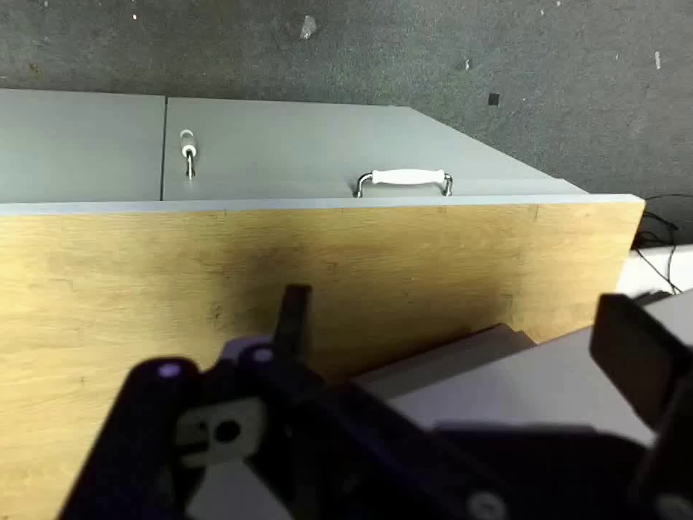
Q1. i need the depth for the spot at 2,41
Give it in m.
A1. 1.135 meters

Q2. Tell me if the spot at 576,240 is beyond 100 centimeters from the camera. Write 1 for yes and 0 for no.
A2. 0

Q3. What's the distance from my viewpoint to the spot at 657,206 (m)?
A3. 1.876 meters

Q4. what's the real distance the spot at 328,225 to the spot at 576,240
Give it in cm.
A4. 34.2 centimeters

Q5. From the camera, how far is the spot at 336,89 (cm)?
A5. 137.9 centimeters

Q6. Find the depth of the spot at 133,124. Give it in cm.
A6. 93.1 centimeters

